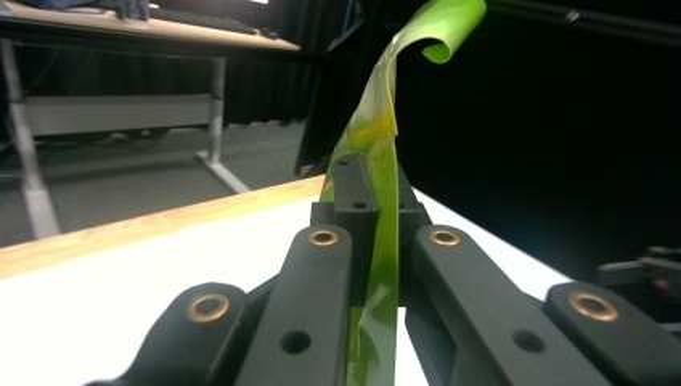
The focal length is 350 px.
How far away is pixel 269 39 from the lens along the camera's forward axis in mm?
1409

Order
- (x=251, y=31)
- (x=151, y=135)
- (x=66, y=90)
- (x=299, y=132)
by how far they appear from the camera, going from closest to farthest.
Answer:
(x=251, y=31), (x=66, y=90), (x=151, y=135), (x=299, y=132)

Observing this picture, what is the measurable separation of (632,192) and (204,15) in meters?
1.679

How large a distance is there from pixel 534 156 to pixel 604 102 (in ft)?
0.743

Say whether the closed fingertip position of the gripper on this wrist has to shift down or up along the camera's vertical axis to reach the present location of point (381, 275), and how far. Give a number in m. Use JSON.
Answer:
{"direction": "down", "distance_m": 0.018}

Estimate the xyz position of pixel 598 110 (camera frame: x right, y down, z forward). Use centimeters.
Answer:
(70.2, -22.7, 94.1)

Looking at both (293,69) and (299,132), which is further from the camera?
(299,132)

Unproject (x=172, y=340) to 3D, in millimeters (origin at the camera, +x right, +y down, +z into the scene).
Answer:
(-26, 22, 53)

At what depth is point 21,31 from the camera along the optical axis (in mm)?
744

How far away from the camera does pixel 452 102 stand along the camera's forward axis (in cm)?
126.3

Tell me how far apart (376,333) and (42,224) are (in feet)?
5.058

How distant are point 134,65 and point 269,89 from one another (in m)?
0.898

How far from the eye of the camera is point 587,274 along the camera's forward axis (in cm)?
101.0

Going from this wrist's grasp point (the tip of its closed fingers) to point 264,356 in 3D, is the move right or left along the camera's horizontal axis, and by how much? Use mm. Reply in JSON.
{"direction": "left", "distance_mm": 21}

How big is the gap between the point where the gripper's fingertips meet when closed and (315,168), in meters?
1.534

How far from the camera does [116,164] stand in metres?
1.711

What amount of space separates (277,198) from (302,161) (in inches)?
41.26

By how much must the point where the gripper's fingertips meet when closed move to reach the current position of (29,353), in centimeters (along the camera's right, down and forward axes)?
(-23.2, 11.2, 13.7)

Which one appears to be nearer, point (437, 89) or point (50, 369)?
point (50, 369)

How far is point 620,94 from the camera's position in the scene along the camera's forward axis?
2.954 ft

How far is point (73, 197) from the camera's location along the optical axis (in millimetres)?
1427

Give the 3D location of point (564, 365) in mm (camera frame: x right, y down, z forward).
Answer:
(30, 23, 46)

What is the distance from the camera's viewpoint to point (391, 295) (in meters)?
0.082

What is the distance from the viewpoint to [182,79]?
1.943 meters

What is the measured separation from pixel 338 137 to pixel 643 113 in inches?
41.45

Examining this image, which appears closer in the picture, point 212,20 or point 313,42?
point 212,20

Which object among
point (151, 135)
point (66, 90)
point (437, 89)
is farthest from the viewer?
point (151, 135)
